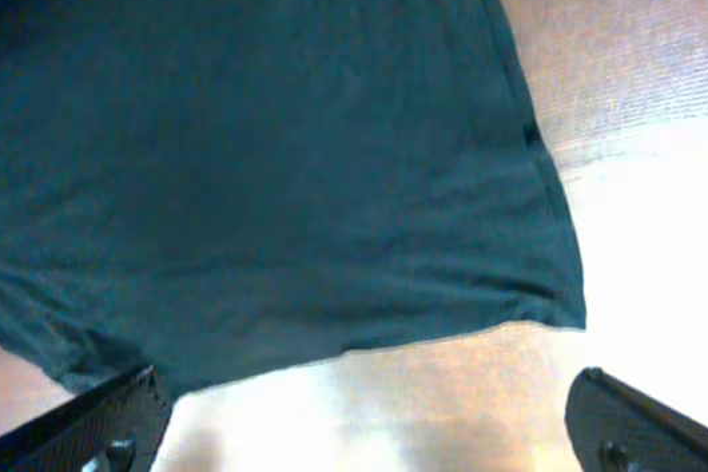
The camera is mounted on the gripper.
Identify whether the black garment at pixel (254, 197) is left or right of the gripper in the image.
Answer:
Left
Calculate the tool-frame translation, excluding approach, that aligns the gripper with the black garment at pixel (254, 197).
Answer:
Left 83mm, down 37mm
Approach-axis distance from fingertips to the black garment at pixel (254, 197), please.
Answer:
221mm
